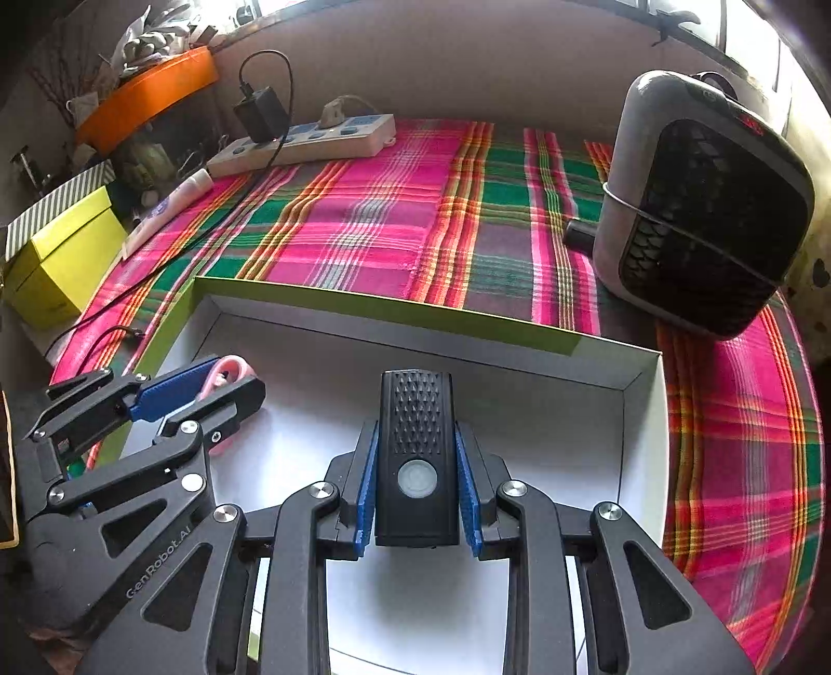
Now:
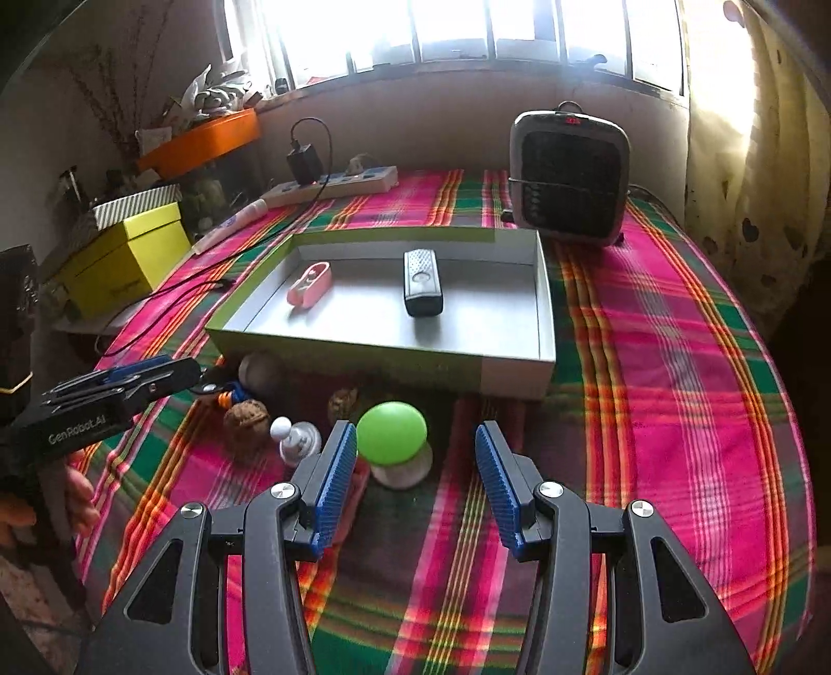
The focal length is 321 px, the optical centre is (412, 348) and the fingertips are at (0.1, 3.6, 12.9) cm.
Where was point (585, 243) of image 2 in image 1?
[698, 334]
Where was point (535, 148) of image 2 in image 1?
[681, 154]
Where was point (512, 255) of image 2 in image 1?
[591, 374]
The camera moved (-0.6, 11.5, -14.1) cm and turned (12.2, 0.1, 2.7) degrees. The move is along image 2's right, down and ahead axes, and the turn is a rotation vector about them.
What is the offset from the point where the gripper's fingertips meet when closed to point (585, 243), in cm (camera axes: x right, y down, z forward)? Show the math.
Same point in image 1: (698, 334)
Lens distortion: too large to triangulate
Depth by eye ~ 27.2 cm
Right of the camera ~ 17.2 cm
Down from the camera ~ -10.5 cm
From the fingertips = (right, down, depth) - fingertips = (17.2, -10.5, 27.2) - (0.1, 3.6, 12.9) = (17.1, -14.1, 14.3) cm
Between the fingers? no
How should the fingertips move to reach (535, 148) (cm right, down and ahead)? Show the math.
Same point in image 1: (681, 154)
Lens distortion: too large to triangulate
Depth by eye ~ 23.2 cm
Right of the camera ~ 11.1 cm
Down from the camera ~ -18.0 cm
From the fingertips = (right, down, depth) - fingertips = (11.1, -18.0, 23.2) - (0.1, 3.6, 12.9) = (11.0, -21.6, 10.3) cm
Between the fingers? no
